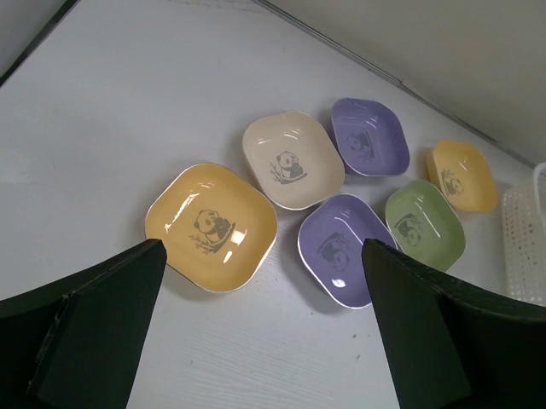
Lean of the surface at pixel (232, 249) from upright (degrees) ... 84°
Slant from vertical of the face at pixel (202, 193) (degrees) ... 71°
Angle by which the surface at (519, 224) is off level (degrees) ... 78°
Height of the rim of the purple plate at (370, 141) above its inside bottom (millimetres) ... 28 millimetres
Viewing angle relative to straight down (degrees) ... 29°
